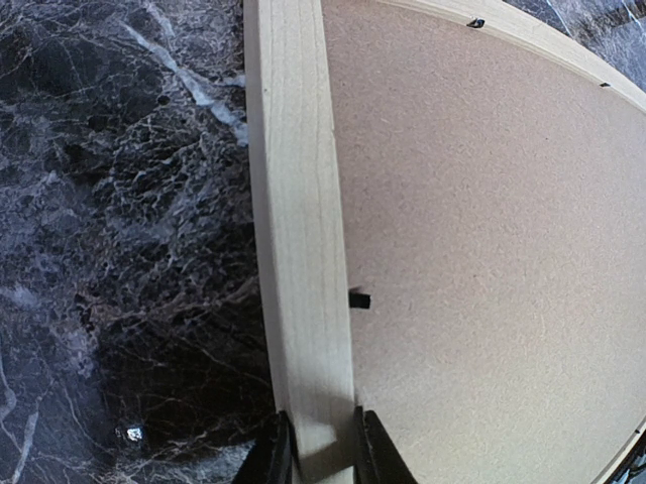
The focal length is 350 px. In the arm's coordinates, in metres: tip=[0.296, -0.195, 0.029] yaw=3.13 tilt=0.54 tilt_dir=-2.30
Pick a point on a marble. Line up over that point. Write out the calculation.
Marble: pixel (135, 368)
Going straight down, the gripper lands at: (322, 426)
Gap right in the image ≈ -0.053 m
Gap up in the image ≈ 0.016 m
Image right, in the arm's axes = (cos(yaw), sin(yaw)) = (cos(3.13), sin(3.13)) = (-1.000, 0.012)
Image up, in the arm's axes = (-sin(yaw), cos(yaw)) = (-0.012, -1.000)
Move = gap right * image right + gap up * image up = -0.053 * (-1.000, 0.012) + 0.016 * (-0.012, -1.000) = (0.053, -0.017) m
Goal = tip + move = (0.296, -0.195) + (0.053, -0.017) = (0.349, -0.212) m
Distance to move = sqrt(0.053^2 + (-0.017)^2) = 0.056 m
Lined up before moving (within 0.02 m)? 0.056 >= 0.02, so no
